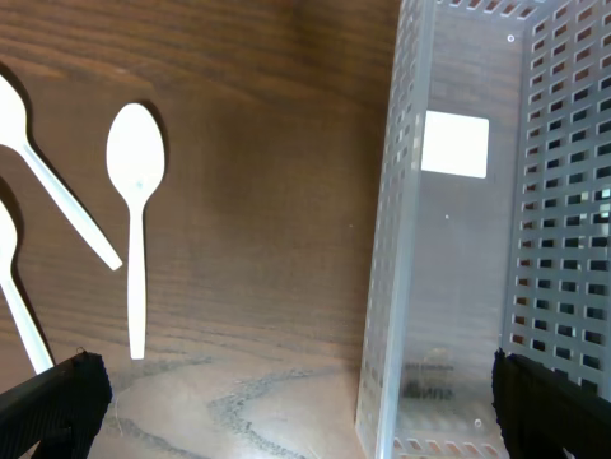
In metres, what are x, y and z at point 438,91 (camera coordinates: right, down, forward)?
(0.100, -0.104, 0.312)

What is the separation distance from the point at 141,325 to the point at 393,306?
169mm

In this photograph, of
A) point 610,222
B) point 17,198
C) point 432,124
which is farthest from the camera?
point 432,124

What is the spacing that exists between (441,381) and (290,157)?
0.641 ft

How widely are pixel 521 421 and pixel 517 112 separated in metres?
0.29

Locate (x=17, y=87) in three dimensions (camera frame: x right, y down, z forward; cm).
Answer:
(-19.6, -9.6, 27.3)

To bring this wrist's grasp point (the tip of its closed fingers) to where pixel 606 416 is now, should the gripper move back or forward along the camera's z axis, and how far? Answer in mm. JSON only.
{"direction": "back", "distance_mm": 30}

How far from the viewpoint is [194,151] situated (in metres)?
0.29

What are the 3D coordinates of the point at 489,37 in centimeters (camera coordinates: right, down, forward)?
(14.2, -14.8, 32.0)

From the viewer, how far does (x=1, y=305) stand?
264mm

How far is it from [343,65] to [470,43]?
0.333 feet

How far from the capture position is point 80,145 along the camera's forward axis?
27.7 centimetres

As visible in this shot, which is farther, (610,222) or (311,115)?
(311,115)

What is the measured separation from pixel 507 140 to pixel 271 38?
0.19 meters

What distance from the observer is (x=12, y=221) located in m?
0.27

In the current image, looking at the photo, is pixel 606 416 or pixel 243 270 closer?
pixel 606 416

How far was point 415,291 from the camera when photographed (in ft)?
0.99

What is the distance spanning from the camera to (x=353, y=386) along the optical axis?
29.4 centimetres

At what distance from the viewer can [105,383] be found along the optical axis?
0.10m

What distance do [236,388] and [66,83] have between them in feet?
0.78

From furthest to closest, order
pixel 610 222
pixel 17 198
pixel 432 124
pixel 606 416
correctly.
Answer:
1. pixel 432 124
2. pixel 17 198
3. pixel 610 222
4. pixel 606 416

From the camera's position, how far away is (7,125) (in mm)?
268

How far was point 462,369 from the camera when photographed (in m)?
0.30

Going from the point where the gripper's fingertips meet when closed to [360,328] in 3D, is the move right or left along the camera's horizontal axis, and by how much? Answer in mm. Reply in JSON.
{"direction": "right", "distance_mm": 43}

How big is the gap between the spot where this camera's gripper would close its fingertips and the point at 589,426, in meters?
0.06

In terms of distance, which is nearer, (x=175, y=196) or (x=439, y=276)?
(x=175, y=196)

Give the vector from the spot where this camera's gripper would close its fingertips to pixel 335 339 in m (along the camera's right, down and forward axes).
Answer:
(0.024, 0.044, 0.198)
